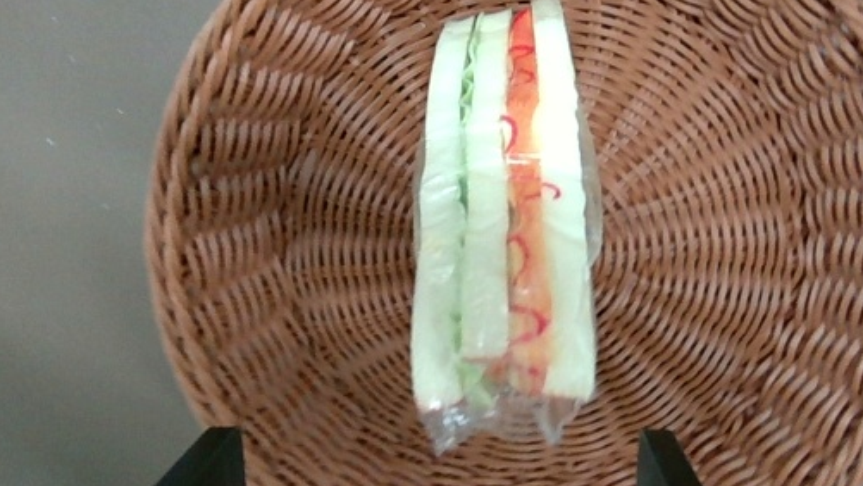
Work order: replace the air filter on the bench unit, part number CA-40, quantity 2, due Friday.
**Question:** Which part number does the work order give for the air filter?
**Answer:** CA-40

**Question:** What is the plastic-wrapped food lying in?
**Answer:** A brown wicker basket

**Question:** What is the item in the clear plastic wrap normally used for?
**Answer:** It is eaten as a snack or light meal.

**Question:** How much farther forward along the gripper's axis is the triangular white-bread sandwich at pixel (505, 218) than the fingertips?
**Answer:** 3.4 cm

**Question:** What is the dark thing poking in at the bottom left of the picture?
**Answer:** A black gripper fingertip

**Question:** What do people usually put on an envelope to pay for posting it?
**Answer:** A postage stamp

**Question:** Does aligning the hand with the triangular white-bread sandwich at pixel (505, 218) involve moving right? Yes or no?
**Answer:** yes

